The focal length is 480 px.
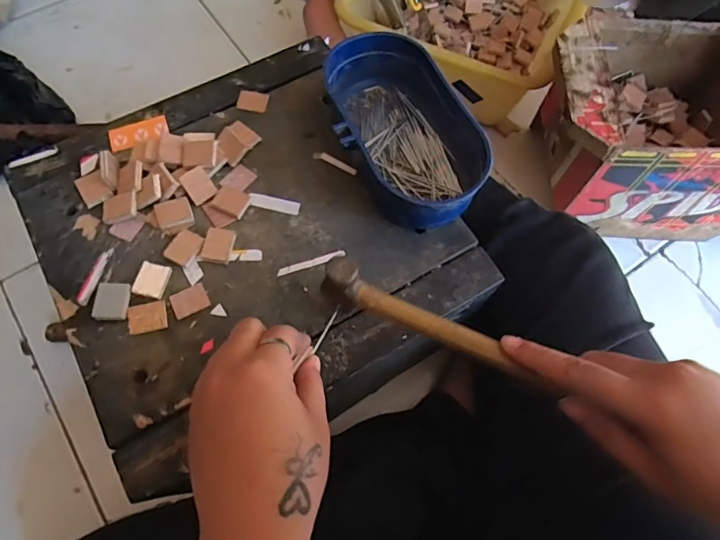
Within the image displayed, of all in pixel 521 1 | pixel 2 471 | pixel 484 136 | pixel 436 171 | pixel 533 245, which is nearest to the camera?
pixel 484 136

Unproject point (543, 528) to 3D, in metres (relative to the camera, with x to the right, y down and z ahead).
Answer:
(0.148, 0.209, 0.388)

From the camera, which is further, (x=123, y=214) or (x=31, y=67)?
(x=31, y=67)

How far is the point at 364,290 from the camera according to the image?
29.2 centimetres

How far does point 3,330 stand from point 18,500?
0.177 metres

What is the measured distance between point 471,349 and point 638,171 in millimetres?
300

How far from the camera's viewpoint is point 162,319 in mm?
323

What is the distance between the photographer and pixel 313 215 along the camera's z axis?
14.14 inches

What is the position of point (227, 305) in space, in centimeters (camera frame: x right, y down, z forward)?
(-9.1, 2.4, 32.9)

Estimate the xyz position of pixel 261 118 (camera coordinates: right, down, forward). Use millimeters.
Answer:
(-80, -124, 393)

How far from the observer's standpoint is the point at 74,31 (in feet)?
2.321

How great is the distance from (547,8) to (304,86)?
0.454 meters

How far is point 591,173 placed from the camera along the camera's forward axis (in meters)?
0.467

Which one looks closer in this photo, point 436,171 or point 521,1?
point 436,171

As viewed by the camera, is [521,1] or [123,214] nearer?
[123,214]

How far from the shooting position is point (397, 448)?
428mm

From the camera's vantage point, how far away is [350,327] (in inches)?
12.80

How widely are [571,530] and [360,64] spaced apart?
41.2cm

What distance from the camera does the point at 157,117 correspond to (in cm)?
38.7

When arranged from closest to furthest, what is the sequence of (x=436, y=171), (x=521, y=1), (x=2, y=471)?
(x=436, y=171) → (x=2, y=471) → (x=521, y=1)

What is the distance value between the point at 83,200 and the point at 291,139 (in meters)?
0.162

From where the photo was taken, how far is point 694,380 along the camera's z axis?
0.744ft

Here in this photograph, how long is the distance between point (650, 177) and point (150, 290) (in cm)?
45.9
